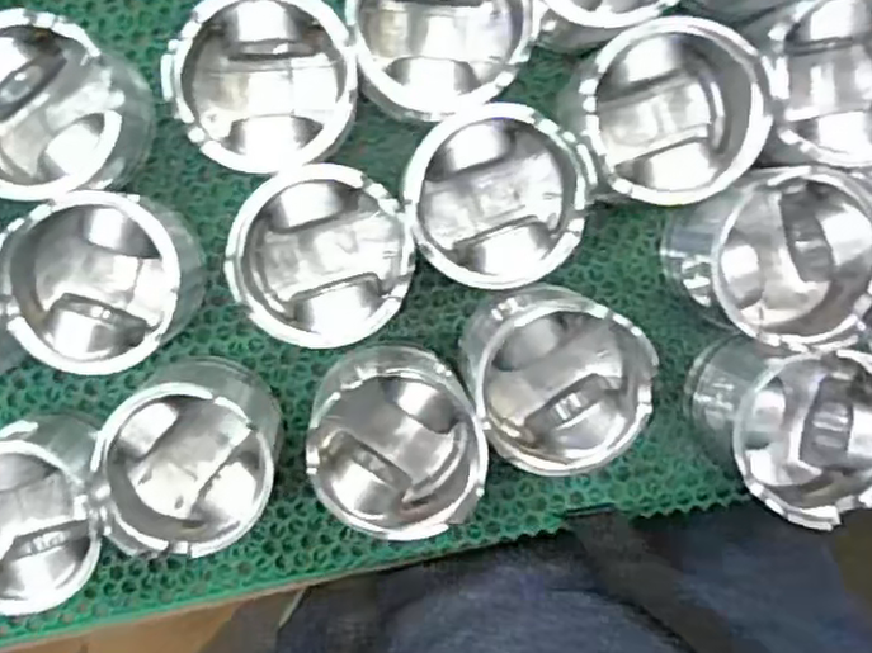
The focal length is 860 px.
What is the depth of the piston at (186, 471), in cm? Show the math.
Edge pixels: (186, 361), (186, 559)
Physical span ~ 11.1 cm
Apparent span = 559 - 361 = 198 px
Depth = focal length * physical span / apparent span = 860 * 11.1 / 198 = 48.2 cm
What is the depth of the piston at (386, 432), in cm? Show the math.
Edge pixels: (397, 346), (397, 542)
Physical span ~ 11.0 cm
Apparent span = 542 - 346 = 196 px
Depth = focal length * physical span / apparent span = 860 * 11.0 / 196 = 48.3 cm
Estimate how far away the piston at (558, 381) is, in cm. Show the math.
Edge pixels: (459, 366), (657, 366)
Physical span ~ 11.0 cm
Apparent span = 657 - 459 = 198 px
Depth = focal length * physical span / apparent span = 860 * 11.0 / 198 = 47.8 cm
